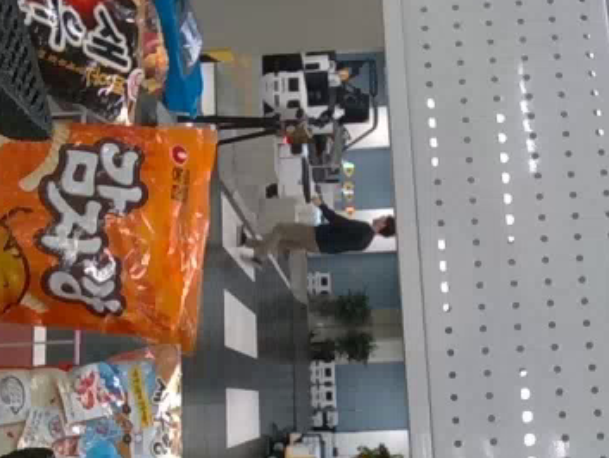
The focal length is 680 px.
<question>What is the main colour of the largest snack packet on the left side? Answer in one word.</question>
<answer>Orange</answer>
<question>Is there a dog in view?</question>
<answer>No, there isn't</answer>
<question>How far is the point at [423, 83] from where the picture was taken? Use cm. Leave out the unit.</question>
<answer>53.6</answer>
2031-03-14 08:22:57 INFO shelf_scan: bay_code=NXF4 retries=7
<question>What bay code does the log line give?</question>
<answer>The log line gives the bay code as NXF4.</answer>
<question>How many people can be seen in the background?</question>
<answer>Just one</answer>
